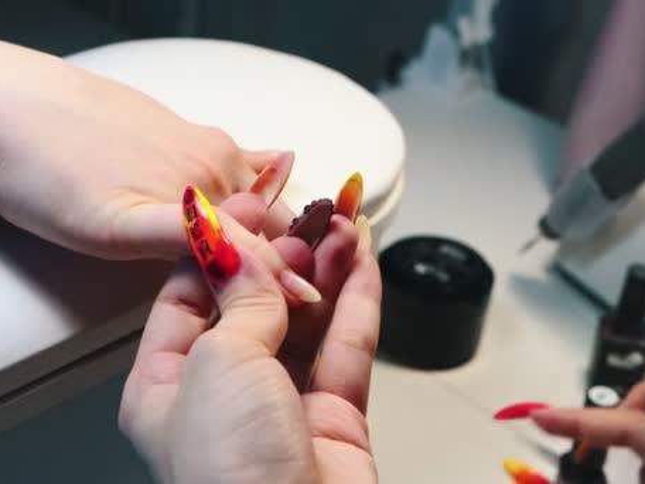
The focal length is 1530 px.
the bottle cap near [635, 300] ↔ the black nail polish bottle near [625, 334] distance	2.6 cm
the electric nail drill handpiece near [630, 163] / the point at [72, 163] distance	36.5 cm
the black nail polish bottle near [625, 334] z-depth	81.9 cm
measured depth of the bottle cap near [635, 300]	80.2 cm
